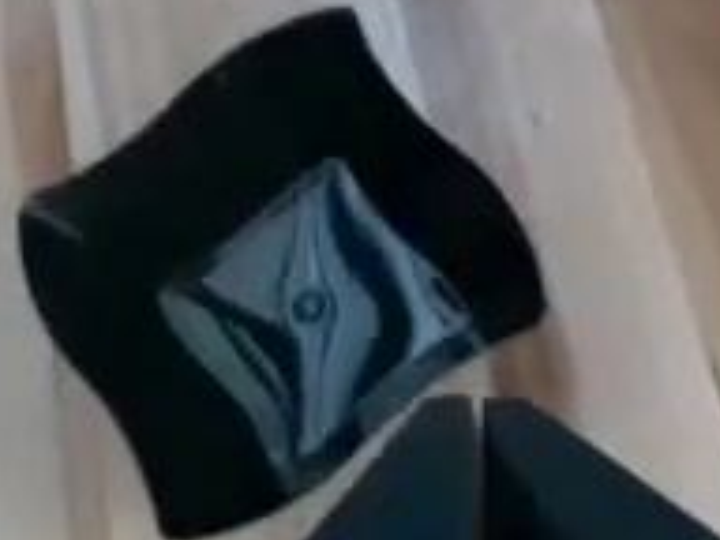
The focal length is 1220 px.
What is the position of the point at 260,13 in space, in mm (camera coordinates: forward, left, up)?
(302, 25, 64)

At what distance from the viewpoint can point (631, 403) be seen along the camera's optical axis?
247 millimetres

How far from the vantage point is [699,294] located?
0.25m

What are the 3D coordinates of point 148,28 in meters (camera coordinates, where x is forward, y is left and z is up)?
(0.308, 0.054, 0.062)

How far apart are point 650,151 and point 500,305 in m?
0.05

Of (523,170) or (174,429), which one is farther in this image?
(523,170)

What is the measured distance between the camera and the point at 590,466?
8.9 centimetres

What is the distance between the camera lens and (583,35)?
0.28m

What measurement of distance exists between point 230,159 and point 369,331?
0.05 metres

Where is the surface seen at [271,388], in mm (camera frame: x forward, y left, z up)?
(247, 18, -24)

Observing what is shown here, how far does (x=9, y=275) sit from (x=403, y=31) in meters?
0.11

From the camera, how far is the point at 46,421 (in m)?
0.28

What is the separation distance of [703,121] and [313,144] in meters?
0.09

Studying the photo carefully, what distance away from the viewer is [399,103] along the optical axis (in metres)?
0.26

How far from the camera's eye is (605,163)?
0.27 meters

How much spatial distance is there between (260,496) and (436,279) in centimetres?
5.6

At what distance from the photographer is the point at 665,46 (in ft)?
0.89

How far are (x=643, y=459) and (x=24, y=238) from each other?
0.14 meters

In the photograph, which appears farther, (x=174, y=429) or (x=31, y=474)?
(x=31, y=474)

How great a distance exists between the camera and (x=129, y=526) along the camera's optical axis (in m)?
0.27
